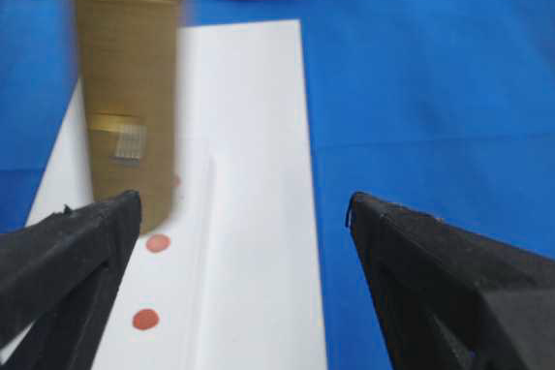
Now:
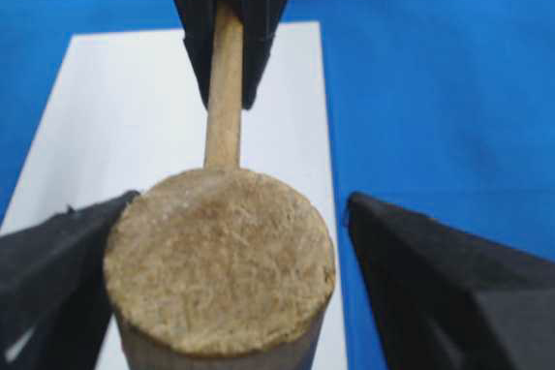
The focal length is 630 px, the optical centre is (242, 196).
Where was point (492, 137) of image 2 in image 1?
[438, 101]
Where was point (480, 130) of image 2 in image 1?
[429, 96]
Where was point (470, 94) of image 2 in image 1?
[421, 71]
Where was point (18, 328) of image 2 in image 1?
on the gripper
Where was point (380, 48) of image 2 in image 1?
[349, 39]
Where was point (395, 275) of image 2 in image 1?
on the gripper
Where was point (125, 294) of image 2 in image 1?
moved
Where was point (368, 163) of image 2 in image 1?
[338, 122]
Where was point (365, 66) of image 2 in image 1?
[337, 53]
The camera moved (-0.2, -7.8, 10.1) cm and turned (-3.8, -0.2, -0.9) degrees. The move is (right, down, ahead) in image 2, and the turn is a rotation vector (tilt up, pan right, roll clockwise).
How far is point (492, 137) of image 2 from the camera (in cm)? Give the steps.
Match in image 1: (438, 101)
Lens distortion: small
Corrected for the turn = (438, 101) rotated by (3.8, 0.2, 0.9) degrees = (445, 61)
Shift in y = 61 − 137 = -76 px
Pixels from centre = 61 − 196 = -135 px
Depth = (focal length × move down − pixels from centre × move ahead) ÷ shift = (630 × (-7.8) − (-135) × 10.1) ÷ (-76) = (-4914 − (-1363.5)) ÷ (-76) = -3550.5 ÷ (-76) = 46.7 cm
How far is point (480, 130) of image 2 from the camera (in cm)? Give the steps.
Match in image 1: (429, 96)
Lens distortion: small
Corrected for the turn = (429, 96) rotated by (3.8, 0.2, 0.9) degrees = (436, 56)
Shift in y = 56 − 130 = -74 px
Pixels from centre = 56 − 196 = -140 px
Depth = (focal length × move down − pixels from centre × move ahead) ÷ shift = (630 × (-7.8) − (-140) × 10.1) ÷ (-74) = (-4914 − (-1414)) ÷ (-74) = -3500 ÷ (-74) = 47.3 cm
